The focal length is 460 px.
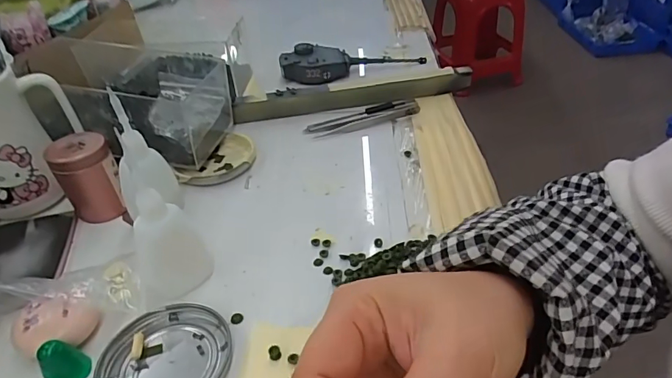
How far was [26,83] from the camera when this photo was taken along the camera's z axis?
0.399 meters

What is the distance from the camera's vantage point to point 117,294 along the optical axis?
0.318 meters

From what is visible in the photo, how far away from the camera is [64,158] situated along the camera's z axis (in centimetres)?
37.9

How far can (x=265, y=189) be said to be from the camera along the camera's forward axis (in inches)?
17.01

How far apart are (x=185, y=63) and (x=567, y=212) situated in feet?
1.244

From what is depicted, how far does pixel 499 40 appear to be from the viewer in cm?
221.0

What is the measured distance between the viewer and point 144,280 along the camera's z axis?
32.5 centimetres

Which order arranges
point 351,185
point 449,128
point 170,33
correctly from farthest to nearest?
point 170,33, point 449,128, point 351,185

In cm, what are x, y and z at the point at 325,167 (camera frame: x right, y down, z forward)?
(-0.9, -2.0, 45.2)

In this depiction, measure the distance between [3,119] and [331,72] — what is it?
340 millimetres

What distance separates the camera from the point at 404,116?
508 mm

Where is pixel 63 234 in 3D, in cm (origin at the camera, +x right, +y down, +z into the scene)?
(-22.1, 3.8, 39.3)

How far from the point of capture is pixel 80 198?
399mm

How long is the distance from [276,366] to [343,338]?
139 mm

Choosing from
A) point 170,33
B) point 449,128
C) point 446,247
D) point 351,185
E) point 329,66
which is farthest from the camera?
point 170,33

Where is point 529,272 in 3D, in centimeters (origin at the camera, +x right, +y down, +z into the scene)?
(8.1, 3.5, 18.4)

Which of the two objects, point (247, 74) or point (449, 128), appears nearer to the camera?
point (449, 128)

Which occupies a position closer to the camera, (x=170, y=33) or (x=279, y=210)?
(x=279, y=210)

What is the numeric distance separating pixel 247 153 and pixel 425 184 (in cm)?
18.2

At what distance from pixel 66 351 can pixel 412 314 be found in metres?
0.228

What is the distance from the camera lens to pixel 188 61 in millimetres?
475

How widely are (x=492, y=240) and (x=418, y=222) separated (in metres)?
0.182

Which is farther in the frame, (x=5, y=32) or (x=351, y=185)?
(x=5, y=32)
